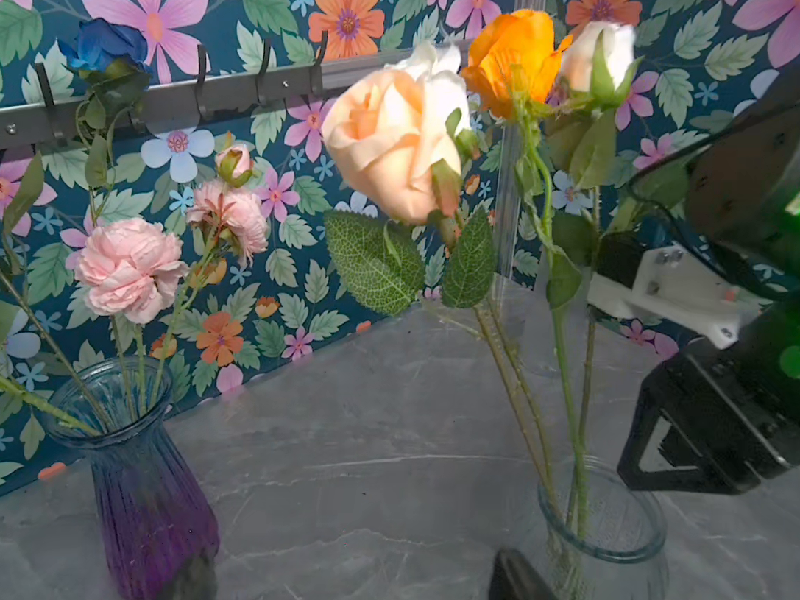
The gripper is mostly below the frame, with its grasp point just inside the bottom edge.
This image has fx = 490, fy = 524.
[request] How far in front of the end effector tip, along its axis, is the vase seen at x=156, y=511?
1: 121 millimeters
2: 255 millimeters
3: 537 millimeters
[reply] 2
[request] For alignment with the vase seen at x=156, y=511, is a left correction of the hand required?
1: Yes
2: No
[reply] 1
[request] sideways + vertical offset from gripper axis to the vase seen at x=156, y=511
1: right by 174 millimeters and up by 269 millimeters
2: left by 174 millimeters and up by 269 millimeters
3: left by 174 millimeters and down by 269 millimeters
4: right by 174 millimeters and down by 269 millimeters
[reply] 3
